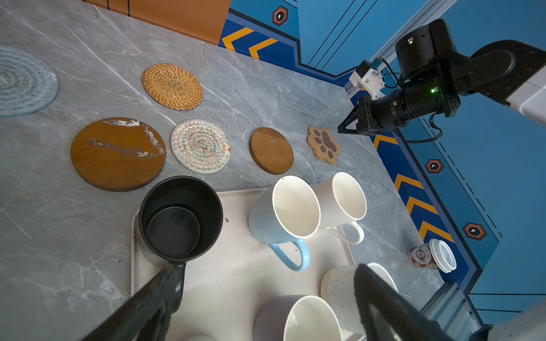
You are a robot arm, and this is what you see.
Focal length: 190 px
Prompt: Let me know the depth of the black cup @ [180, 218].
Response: approx. 27.7 centimeters

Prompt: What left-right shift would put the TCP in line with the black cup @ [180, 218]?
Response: left 12.2 centimeters

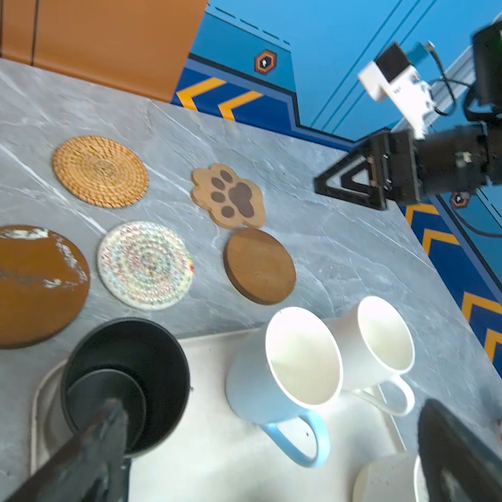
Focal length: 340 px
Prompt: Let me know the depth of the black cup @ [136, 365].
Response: approx. 29.1 centimeters

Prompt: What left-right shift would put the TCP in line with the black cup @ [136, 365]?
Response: left 11.4 centimeters

